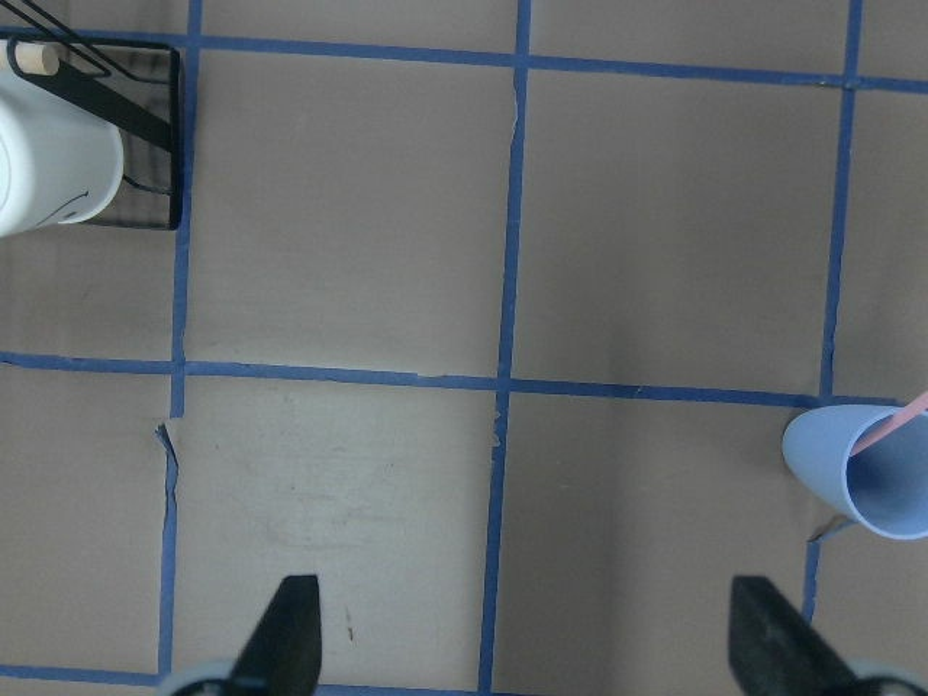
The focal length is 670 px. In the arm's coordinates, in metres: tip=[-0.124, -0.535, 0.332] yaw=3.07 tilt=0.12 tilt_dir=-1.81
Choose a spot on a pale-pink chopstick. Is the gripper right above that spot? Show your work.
Pale-pink chopstick: pixel (875, 438)
Going straight down, the gripper lands at: (480, 429)
Error right in the picture ~ 0.246 m
Error up in the picture ~ -0.002 m
Picture right, in the arm's axes = (cos(yaw), sin(yaw)) = (cos(3.07), sin(3.07)) = (-0.997, 0.072)
Picture up, in the arm's axes = (-sin(yaw), cos(yaw)) = (-0.072, -0.997)
Move = error right * picture right + error up * picture up = 0.246 * (-0.997, 0.072) + (-0.002) * (-0.072, -0.997) = (-0.245, 0.020) m
New position = tip + move = (-0.124, -0.535) + (-0.245, 0.020) = (-0.369, -0.515) m
Distance to move = sqrt((-0.245)**2 + 0.020**2) = 0.246 m
Lined up (within 0.02 m)? 0.246 >= 0.02, so no
